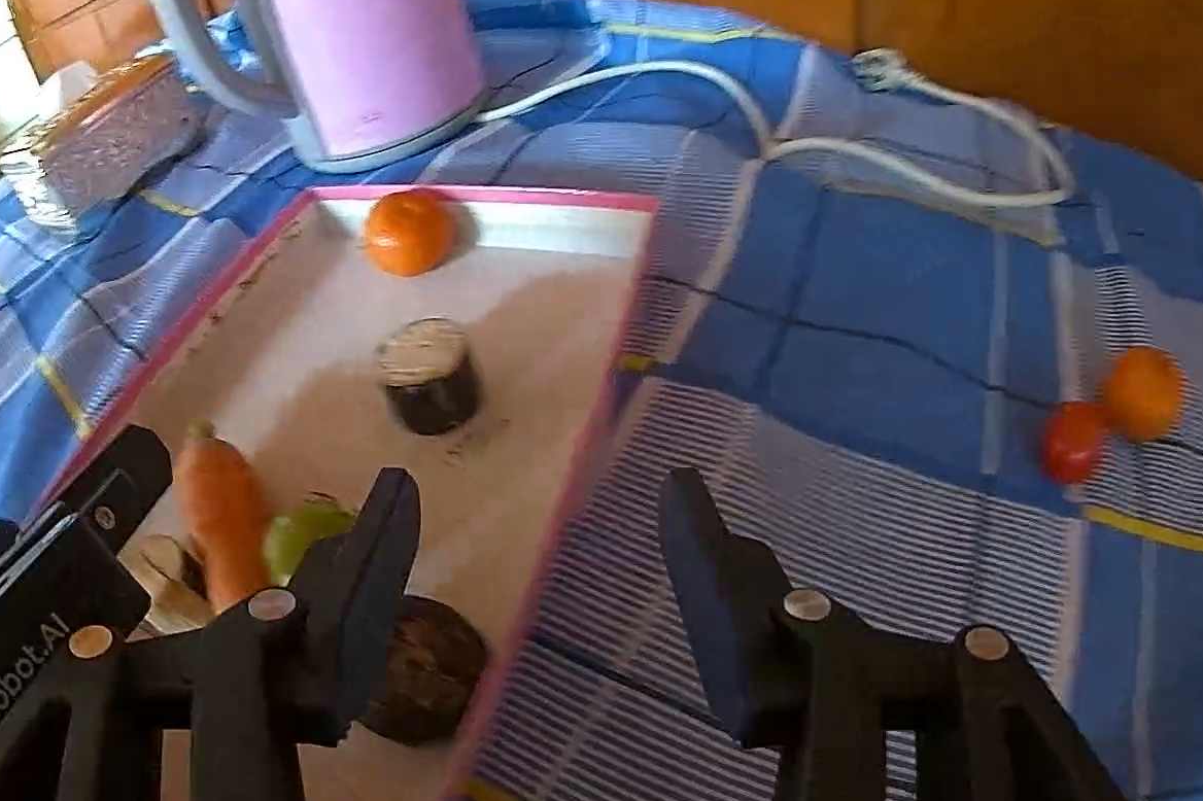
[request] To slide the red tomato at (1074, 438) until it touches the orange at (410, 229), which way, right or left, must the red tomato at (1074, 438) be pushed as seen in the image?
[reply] left
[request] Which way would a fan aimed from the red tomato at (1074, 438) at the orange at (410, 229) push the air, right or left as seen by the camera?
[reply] left
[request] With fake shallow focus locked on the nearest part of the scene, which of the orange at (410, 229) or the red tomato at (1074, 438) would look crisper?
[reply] the red tomato
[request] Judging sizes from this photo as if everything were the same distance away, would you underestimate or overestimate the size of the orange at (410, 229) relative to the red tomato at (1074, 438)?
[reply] underestimate
